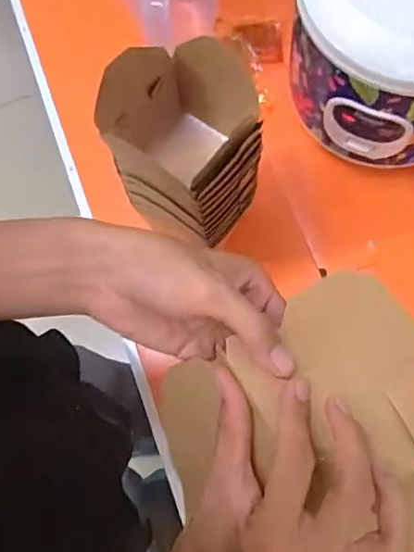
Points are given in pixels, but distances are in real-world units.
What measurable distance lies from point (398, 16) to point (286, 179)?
0.34 metres

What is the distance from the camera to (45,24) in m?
0.94

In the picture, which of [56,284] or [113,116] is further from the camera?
[113,116]

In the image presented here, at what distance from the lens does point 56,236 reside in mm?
351

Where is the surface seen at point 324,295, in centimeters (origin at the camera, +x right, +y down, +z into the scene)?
(7.6, 1.3, 35.0)

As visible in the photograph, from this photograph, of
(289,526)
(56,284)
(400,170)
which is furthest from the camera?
(400,170)

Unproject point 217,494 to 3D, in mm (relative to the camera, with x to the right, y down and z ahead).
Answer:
(6, 120, 300)

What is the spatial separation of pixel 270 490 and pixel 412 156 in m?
0.51

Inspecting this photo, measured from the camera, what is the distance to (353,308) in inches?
13.74

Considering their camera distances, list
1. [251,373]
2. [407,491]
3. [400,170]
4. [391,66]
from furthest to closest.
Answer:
[400,170] → [407,491] → [391,66] → [251,373]

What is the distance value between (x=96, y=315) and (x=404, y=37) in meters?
0.40

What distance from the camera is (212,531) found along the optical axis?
0.29 meters

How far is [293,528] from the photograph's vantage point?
0.27 metres

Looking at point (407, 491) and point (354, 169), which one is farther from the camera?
point (354, 169)

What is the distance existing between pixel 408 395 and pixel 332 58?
367mm

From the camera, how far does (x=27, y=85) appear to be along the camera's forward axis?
2.15 m

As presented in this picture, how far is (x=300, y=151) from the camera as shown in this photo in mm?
792

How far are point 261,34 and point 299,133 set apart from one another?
157 mm

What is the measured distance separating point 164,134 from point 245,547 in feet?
1.35

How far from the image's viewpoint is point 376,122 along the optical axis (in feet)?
1.95

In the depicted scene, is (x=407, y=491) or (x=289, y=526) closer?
(x=289, y=526)

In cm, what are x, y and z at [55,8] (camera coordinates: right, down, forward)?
(-23.8, -42.2, 90.0)

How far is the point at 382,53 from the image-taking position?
52.8cm
